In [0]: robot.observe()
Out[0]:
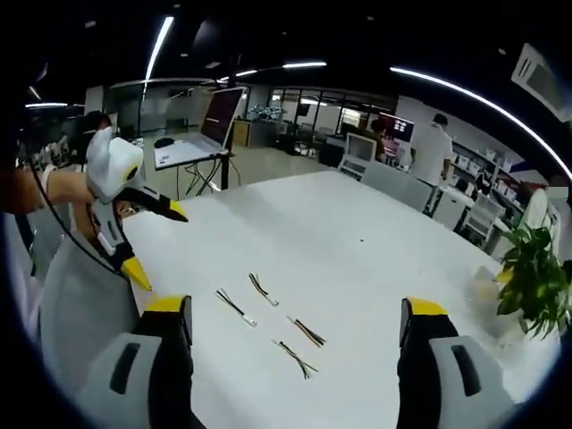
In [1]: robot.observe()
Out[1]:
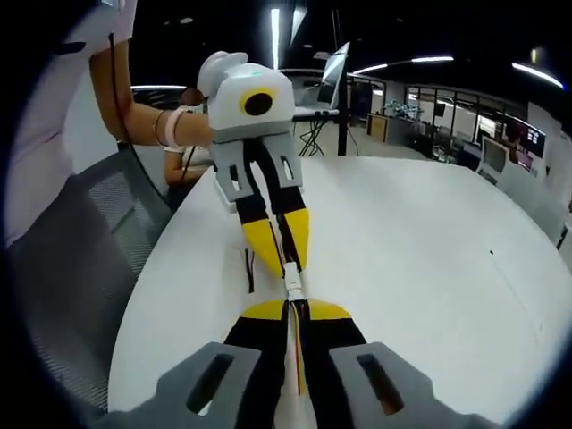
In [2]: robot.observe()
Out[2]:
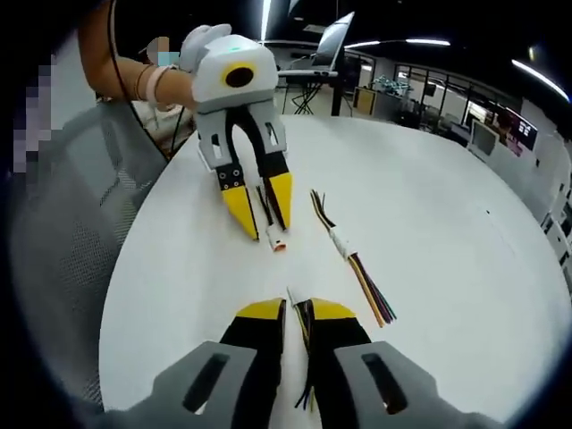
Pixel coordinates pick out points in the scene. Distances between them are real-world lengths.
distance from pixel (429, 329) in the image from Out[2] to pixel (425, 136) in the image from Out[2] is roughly 30in
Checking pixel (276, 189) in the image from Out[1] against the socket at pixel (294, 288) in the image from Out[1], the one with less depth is the socket at pixel (294, 288) in the image from Out[1].
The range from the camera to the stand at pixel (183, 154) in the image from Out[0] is 23in.
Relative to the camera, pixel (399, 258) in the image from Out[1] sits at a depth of 9in.
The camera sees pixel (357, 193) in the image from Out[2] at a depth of 9in.
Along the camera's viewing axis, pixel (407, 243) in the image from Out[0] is 23in out.
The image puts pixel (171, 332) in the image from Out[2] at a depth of 4in.
